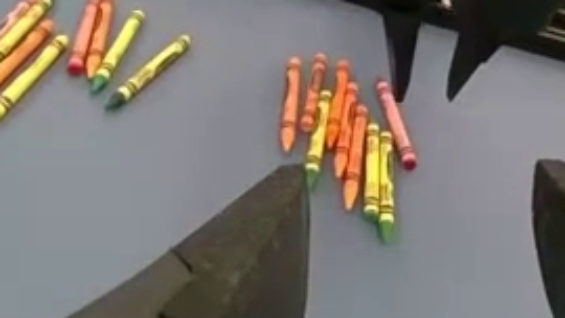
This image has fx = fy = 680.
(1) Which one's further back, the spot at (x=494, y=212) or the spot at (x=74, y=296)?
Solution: The spot at (x=494, y=212)
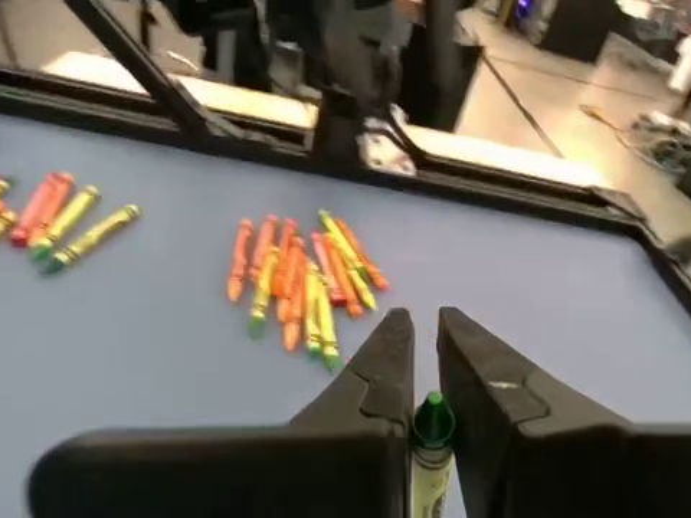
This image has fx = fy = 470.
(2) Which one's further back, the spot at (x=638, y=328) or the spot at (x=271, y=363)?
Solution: The spot at (x=638, y=328)
